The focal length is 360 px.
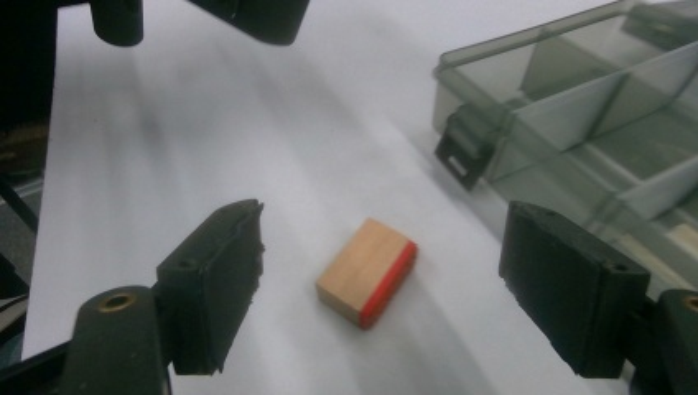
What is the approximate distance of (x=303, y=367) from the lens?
0.125 meters

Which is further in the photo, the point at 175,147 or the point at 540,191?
the point at 175,147

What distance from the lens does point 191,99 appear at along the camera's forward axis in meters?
0.228

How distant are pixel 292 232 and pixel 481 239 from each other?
82mm

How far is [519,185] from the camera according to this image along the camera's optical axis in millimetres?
145

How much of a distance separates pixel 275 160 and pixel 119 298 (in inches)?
5.28

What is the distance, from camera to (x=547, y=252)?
0.073 m

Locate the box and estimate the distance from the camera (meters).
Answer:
[593, 106], 0.160 meters

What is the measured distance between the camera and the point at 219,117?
215mm

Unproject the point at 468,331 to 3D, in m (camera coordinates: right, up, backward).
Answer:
(0.044, -0.048, -0.129)

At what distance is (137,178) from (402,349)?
0.516ft

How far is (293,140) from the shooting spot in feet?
0.652

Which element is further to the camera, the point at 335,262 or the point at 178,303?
the point at 335,262

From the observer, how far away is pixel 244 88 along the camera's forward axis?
0.765 feet

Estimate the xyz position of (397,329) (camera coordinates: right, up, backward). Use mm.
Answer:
(18, -48, -131)

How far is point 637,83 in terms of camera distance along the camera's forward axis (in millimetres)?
152

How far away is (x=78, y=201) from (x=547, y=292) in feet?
0.680

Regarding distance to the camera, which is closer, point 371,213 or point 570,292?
point 570,292
